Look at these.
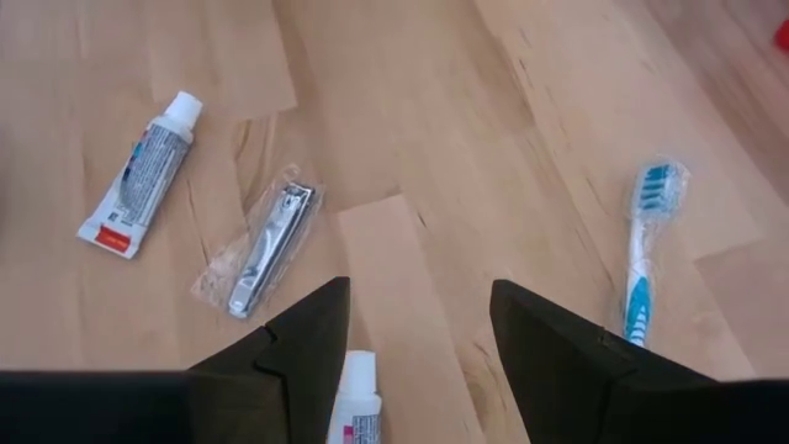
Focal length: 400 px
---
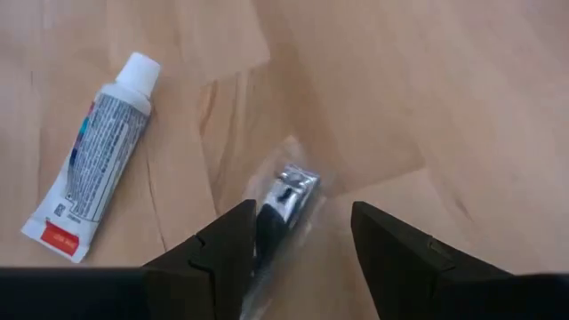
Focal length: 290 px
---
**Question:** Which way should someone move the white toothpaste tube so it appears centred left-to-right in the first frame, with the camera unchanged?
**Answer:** right

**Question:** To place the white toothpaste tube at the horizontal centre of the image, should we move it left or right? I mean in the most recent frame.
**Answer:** right

